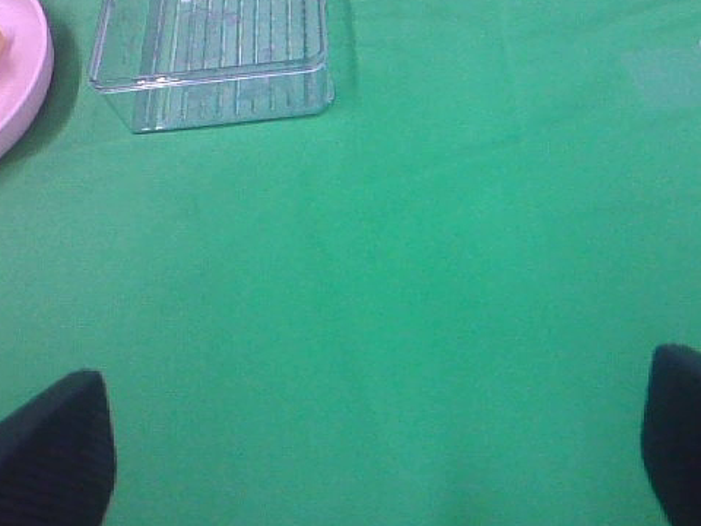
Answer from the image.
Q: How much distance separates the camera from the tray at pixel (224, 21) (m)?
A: 0.480
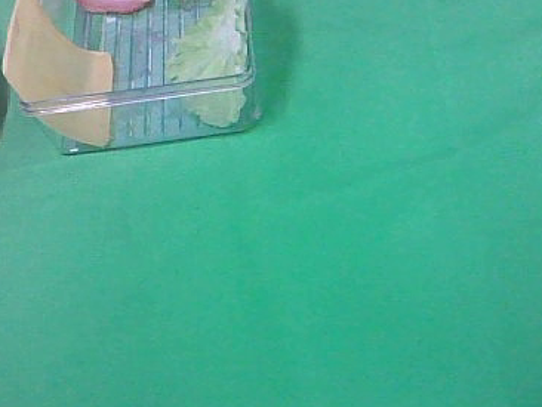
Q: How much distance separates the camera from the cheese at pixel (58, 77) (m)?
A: 0.443
